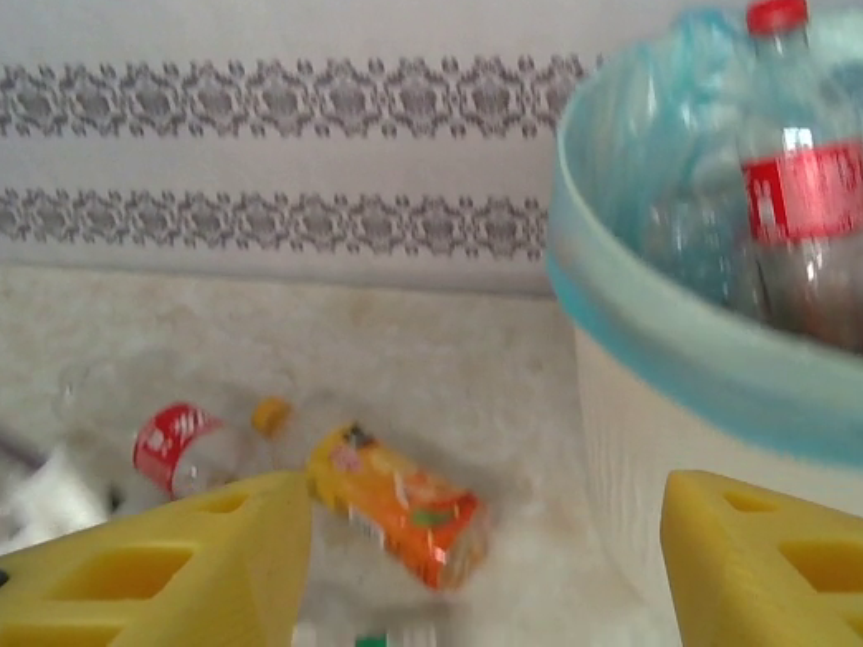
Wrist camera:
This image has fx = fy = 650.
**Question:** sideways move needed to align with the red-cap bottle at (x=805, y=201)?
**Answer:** From here, 0.165 metres to the right.

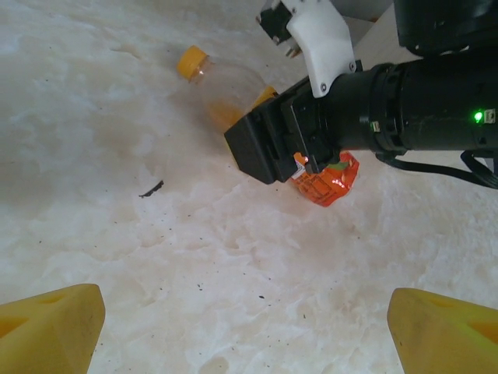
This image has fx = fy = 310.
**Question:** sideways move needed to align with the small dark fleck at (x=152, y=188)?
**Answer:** From here, 0.083 metres to the left.

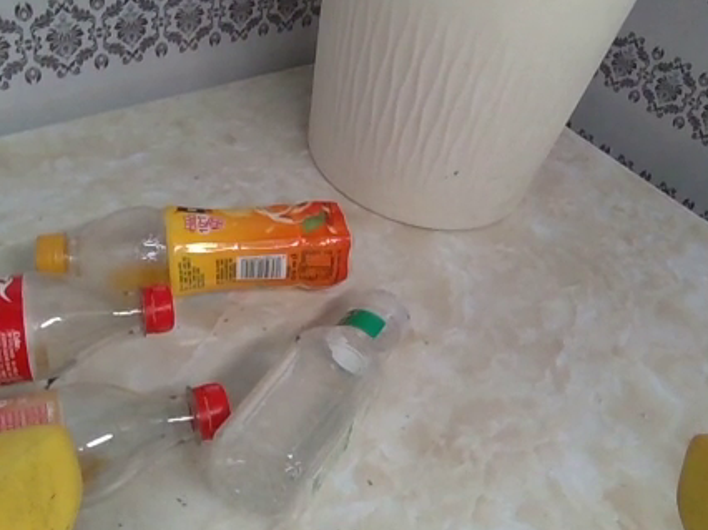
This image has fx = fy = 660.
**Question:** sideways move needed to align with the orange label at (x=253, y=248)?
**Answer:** From here, 0.083 metres to the left.

